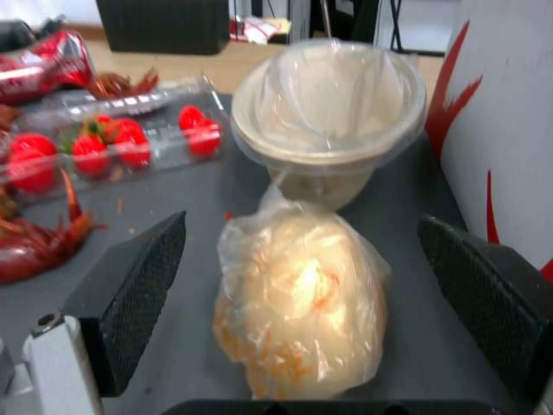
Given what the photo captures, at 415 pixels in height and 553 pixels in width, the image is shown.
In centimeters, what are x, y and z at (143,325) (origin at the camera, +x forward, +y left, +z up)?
(8.7, 4.2, -2.7)

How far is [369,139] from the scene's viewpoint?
174mm

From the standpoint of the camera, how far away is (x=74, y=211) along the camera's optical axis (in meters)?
0.204

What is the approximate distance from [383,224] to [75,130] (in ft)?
1.059

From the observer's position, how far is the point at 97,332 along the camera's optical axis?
69 mm

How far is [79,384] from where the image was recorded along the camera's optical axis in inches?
2.30

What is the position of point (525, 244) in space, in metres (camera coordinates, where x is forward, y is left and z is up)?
(0.136, -0.121, -0.013)

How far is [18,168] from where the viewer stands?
0.221 m

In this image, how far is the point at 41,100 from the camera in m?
0.386

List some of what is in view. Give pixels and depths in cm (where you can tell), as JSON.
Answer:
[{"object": "clear plastic bag", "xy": [299, 299]}, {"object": "tan bowl", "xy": [328, 121], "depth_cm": 25.7}]

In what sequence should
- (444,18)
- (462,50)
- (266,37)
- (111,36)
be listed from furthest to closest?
(444,18), (266,37), (111,36), (462,50)

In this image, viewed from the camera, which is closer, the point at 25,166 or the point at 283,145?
the point at 283,145

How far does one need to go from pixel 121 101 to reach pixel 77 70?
4.70 inches

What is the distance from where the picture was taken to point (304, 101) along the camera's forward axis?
0.864 feet

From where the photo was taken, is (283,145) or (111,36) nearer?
(283,145)

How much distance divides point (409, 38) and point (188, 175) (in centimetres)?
259.5

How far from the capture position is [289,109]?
0.250 m

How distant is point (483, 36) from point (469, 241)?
14.4 cm
